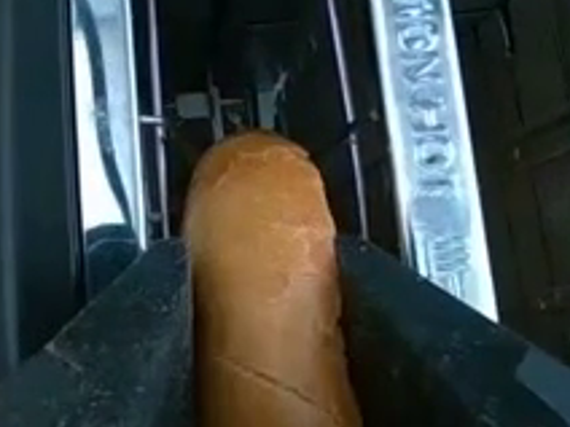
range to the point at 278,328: 0.100 metres.
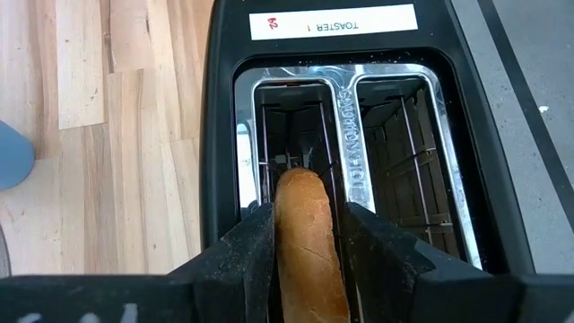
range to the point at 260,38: 0.123 metres.
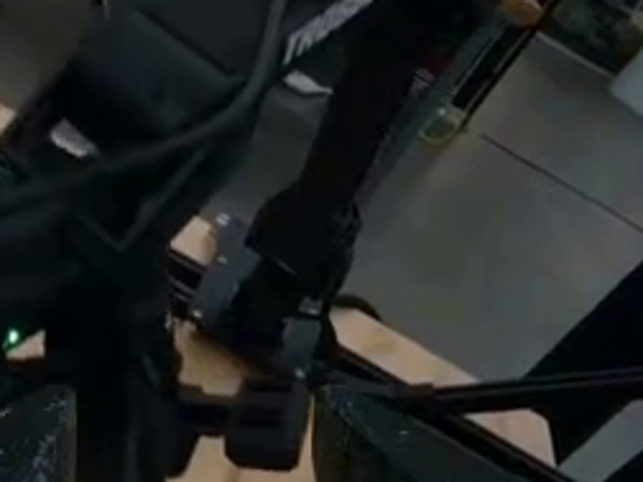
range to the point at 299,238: 0.699 metres.
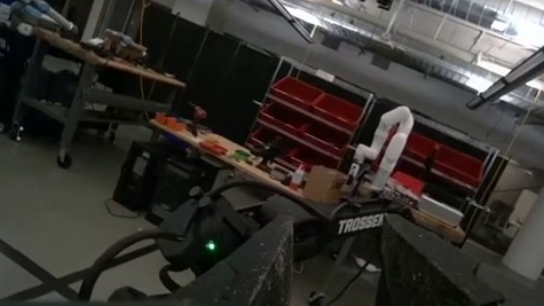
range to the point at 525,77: 3.027 metres.
